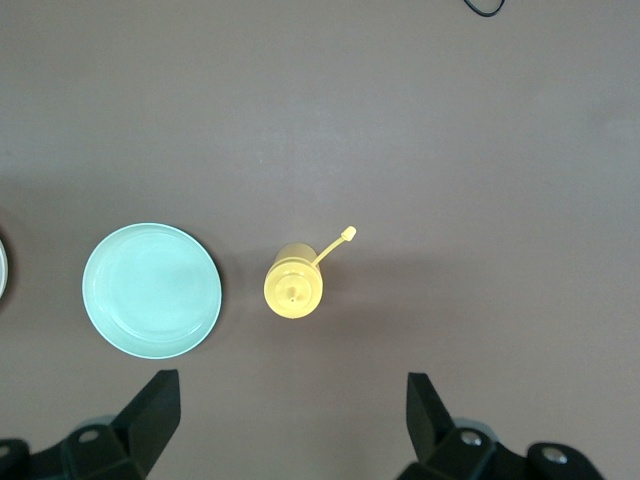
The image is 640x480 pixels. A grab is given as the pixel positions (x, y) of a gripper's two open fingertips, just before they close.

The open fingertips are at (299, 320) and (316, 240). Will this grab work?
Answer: Yes

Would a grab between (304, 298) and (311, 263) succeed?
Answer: No

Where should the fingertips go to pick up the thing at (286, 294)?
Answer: [[257, 269], [332, 296]]

